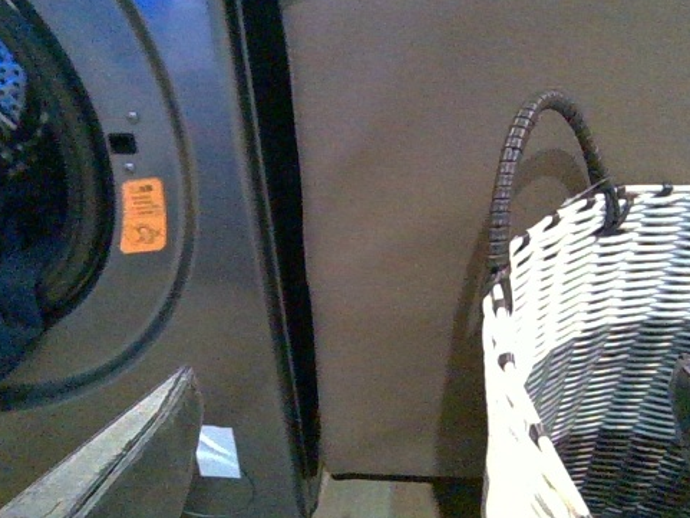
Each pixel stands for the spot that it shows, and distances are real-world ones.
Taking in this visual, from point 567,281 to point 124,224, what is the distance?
287 millimetres

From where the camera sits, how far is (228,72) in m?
0.315

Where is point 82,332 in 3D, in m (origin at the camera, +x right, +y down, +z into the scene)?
(-0.193, 0.054, 0.430)

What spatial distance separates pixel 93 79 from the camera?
32.8 cm

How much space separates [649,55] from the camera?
259 mm

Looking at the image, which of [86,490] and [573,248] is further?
[573,248]

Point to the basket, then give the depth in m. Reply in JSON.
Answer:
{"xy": [590, 284], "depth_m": 0.347}

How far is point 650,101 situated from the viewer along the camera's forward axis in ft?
0.885

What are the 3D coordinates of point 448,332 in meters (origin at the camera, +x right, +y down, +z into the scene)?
(0.068, 0.048, 0.374)

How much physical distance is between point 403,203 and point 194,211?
0.444 feet

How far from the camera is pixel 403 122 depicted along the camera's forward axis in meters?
0.298

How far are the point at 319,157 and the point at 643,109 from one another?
0.571 ft

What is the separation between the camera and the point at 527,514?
0.182 m

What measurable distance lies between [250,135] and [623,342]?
28.2cm

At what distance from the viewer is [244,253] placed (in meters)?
0.377

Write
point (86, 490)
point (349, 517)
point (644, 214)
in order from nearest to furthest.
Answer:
point (86, 490) < point (644, 214) < point (349, 517)

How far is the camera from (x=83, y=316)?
0.425 m
